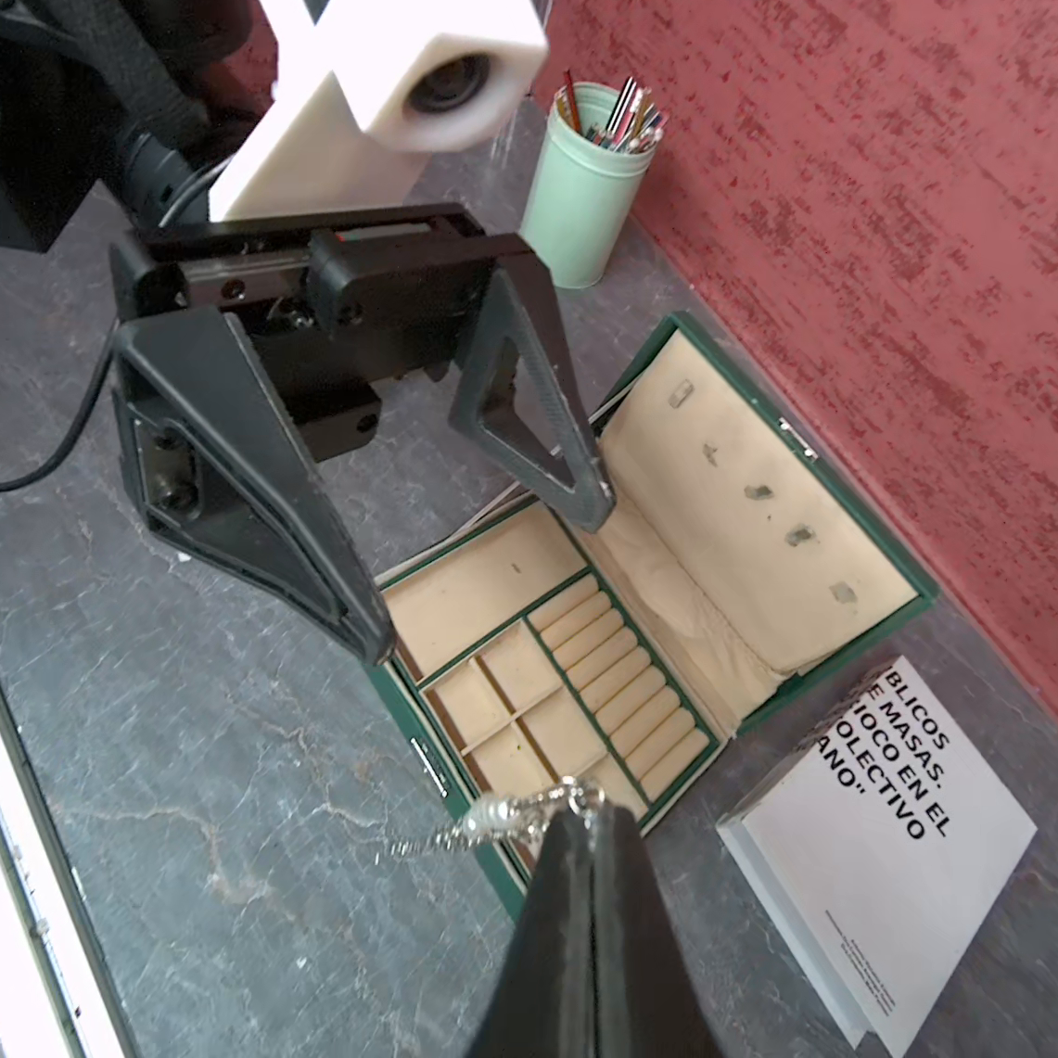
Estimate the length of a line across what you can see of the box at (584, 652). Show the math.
Real size: about 30.1 cm
Edges: (437, 787), (811, 448)
Size in pixels = sqrt((811 - 437)^2 + (787 - 448)^2) = 505 px
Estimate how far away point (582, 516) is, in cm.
19.2
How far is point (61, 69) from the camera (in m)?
0.19
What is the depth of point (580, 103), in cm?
62.2
